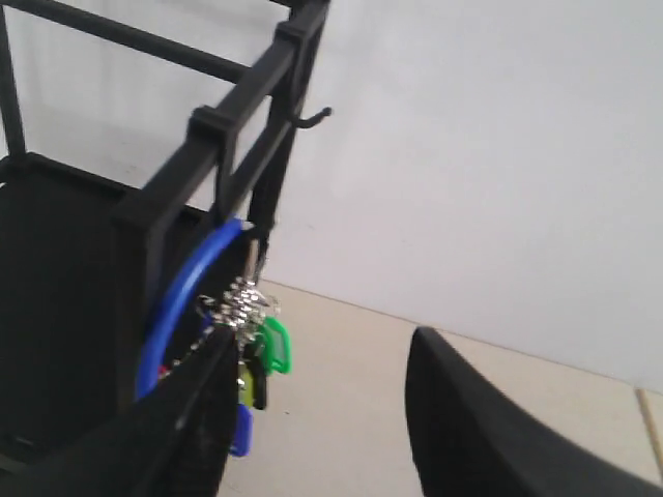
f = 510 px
distance from camera to the point at (x=255, y=159) - 26.8 centimeters
camera depth of the point at (x=615, y=481) - 6.3 centimeters
camera-to-point at (x=277, y=199) distance - 39.8 centimeters
which nearer the point at (x=409, y=252) vs the point at (x=111, y=369) - the point at (x=111, y=369)
